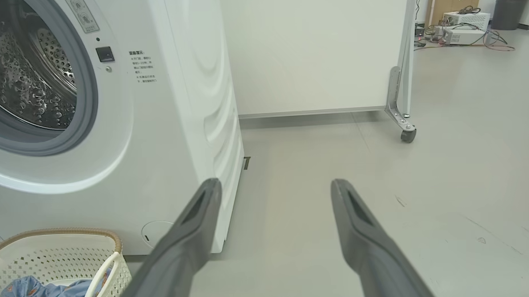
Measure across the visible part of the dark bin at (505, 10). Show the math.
True size ≈ 22.8 cm
Endpoints: (494, 8), (521, 14)
Size in pixels = sqrt((521 - 494)^2 + (14 - 8)^2) = 28 px
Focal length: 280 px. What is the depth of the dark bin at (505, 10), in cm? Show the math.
Depth = focal length * true size / size in pixels = 280 * 22.8 / 28 = 228.0 cm
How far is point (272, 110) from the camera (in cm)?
112.3
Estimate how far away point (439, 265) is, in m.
0.587
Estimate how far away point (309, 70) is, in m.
1.032
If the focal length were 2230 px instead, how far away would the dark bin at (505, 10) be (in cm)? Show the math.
Depth = focal length * true size / size in pixels = 2230 * 22.8 / 28 = 1815.9 cm
